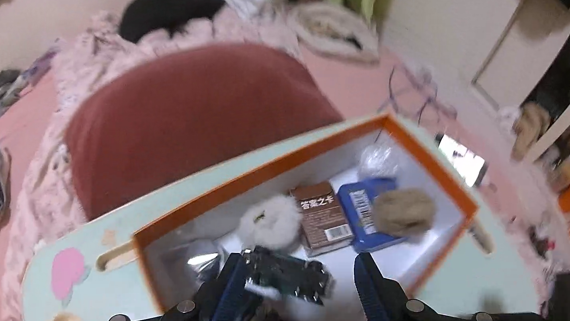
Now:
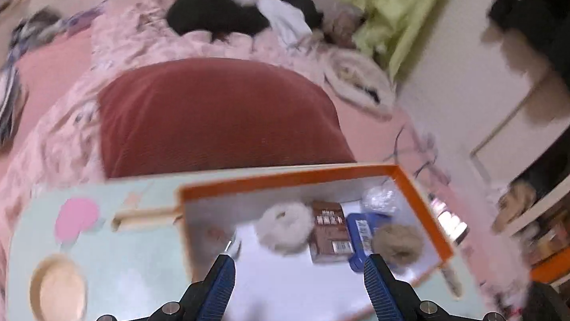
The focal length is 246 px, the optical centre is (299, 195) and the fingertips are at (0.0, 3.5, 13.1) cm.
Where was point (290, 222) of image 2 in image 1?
[273, 221]
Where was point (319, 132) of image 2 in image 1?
[291, 102]
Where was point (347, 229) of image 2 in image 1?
[341, 209]
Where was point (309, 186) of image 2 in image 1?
[285, 173]
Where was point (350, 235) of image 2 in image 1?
[346, 215]
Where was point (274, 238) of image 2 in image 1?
[260, 244]
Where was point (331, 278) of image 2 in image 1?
[333, 272]
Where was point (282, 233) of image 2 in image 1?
[266, 236]
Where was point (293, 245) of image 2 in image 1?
[282, 245]
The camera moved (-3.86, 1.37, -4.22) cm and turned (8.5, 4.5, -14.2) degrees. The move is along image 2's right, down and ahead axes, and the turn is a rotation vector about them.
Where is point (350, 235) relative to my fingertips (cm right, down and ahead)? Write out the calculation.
Same point in image 1: (346, 215)
Lens distortion: small
Corrected for the turn = (346, 215) rotated by (-8.5, -4.5, 14.2) degrees = (316, 261)
Disparity in x = 316 - 350 = -34 px
Pixels from centre = 316 - 299 = 17 px
Depth = (focal length * move right - pixels from centre * move ahead) / disparity = (246 * (-3.86) - 17 * (-4.22)) / (-34) = (-949.56 - (-71.74)) / (-34) = -877.82 / (-34) = 25.8 cm
Right of the camera ≈ 5.5 cm
Down from the camera ≈ 4.4 cm
From the fingertips = (right, down, depth) - fingertips = (5.5, 4.4, 25.8) - (0.0, 3.5, 13.1) = (5.5, 0.9, 12.7) cm
Between the fingers? no
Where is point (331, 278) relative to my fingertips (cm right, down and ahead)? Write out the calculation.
Same point in image 1: (333, 272)
Lens distortion: small
Corrected for the turn = (333, 272) rotated by (-8.5, -4.5, 14.2) degrees = (289, 318)
Disparity in x = 289 - 331 = -42 px
Pixels from centre = 289 - 299 = -10 px
Depth = (focal length * move right - pixels from centre * move ahead) / disparity = (246 * (-3.86) - (-10) * (-4.22)) / (-42) = (-949.56 - 42.2) / (-42) = -991.76 / (-42) = 23.6 cm
Right of the camera ≈ 3.3 cm
Down from the camera ≈ 8.4 cm
From the fingertips = (right, down, depth) - fingertips = (3.3, 8.4, 23.6) - (0.0, 3.5, 13.1) = (3.3, 4.9, 10.5) cm
Between the fingers? no
